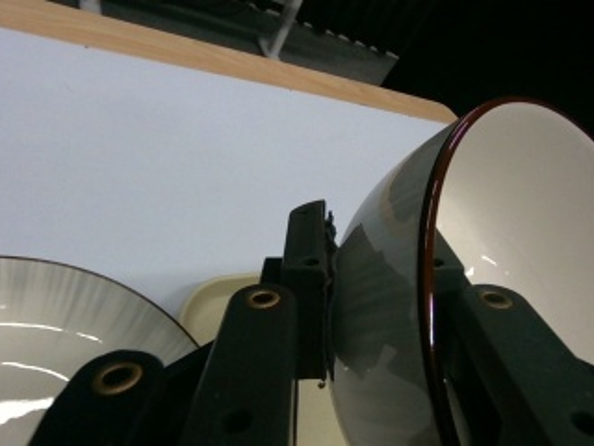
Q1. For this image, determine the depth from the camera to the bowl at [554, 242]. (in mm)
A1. ~168 mm

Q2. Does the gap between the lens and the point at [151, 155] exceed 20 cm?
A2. Yes

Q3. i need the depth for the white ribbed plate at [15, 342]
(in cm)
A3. ~17.3 cm

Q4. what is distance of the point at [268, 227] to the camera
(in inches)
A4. ~11.7 in

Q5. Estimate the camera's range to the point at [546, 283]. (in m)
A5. ~0.170 m

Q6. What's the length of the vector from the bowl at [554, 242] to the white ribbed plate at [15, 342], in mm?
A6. ~232 mm

